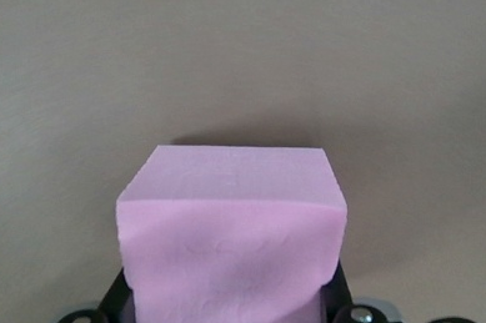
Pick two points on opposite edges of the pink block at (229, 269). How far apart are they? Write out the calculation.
Real size ≈ 5.5 cm
Endpoints: (125, 269), (334, 269)
Size in pixels = 334 - 125 = 209 px
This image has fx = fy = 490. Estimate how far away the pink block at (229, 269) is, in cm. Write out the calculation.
Depth = focal length * real size / size in pixels = 490 * 5.5 / 209 = 12.9 cm
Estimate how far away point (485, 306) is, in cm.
19.4
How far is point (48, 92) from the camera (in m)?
0.186
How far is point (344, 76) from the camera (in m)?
0.183
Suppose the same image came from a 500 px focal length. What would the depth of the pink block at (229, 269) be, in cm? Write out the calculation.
Depth = focal length * real size / size in pixels = 500 * 5.5 / 209 = 13.2 cm
